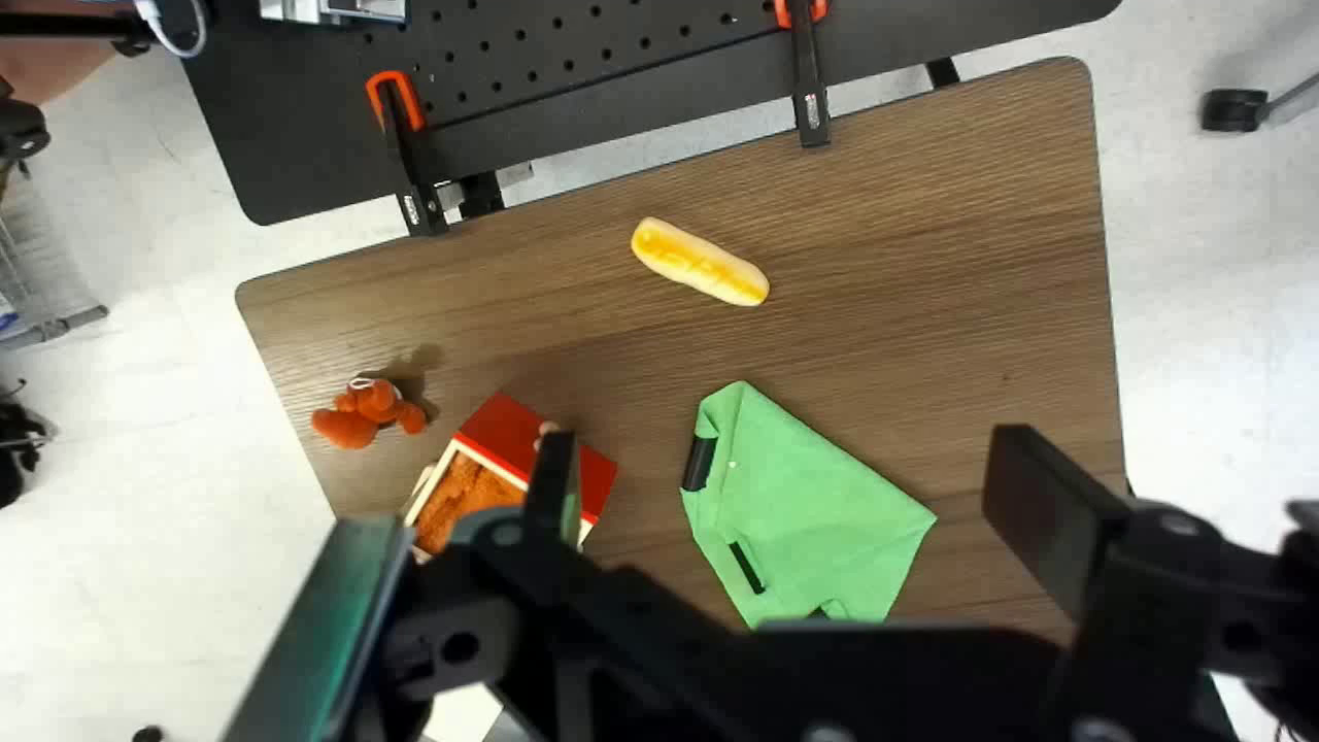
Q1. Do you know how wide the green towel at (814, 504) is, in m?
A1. 0.190 m

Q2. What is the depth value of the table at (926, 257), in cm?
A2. 50.3 cm

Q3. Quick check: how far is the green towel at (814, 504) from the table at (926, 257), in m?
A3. 0.197 m

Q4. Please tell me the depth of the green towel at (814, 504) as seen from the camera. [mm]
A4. 568 mm

